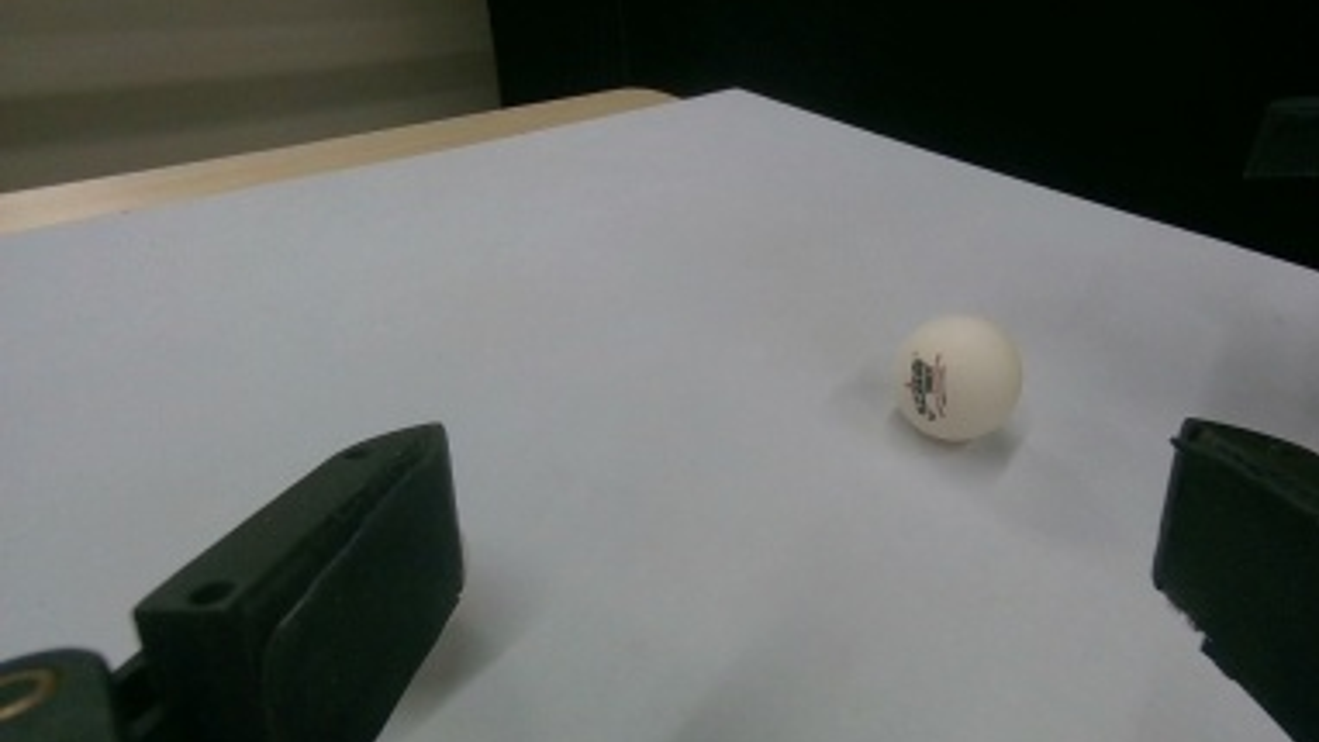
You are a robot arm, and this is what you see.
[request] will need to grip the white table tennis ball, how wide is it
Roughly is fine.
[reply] 4 centimeters
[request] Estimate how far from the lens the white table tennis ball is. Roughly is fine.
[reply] 22 centimeters
